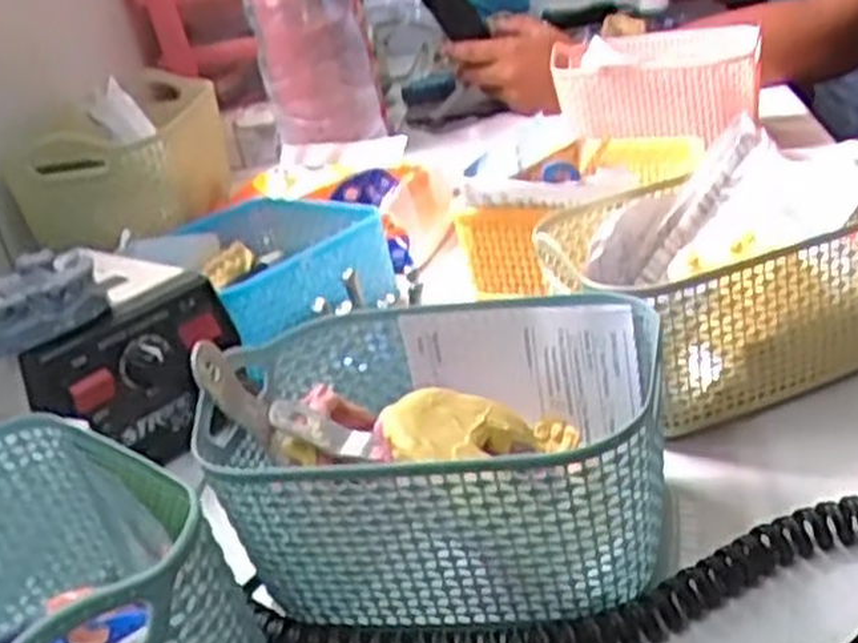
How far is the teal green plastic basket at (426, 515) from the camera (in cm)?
39.2
